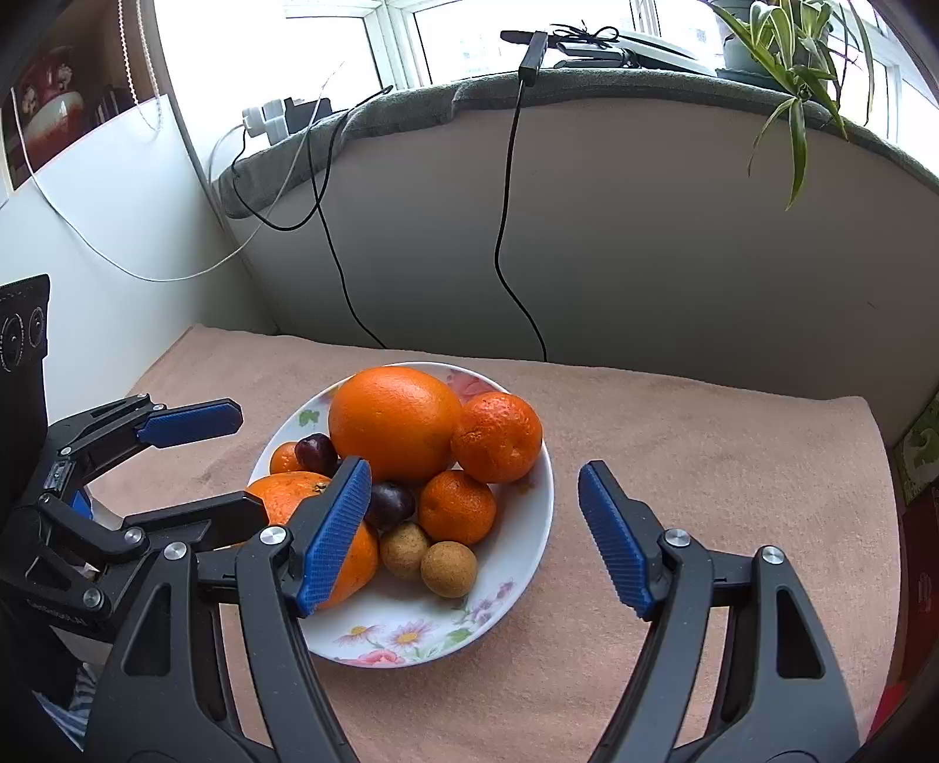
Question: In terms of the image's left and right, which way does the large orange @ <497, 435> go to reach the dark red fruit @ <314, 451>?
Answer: left

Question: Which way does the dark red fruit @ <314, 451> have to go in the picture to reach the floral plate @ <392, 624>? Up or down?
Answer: down

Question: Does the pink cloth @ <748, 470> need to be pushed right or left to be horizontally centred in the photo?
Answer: left

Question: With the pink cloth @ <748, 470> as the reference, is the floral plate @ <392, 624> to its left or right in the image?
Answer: left

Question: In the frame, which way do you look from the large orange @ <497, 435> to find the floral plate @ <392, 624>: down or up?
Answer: down

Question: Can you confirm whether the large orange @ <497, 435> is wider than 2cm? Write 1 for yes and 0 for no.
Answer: 1

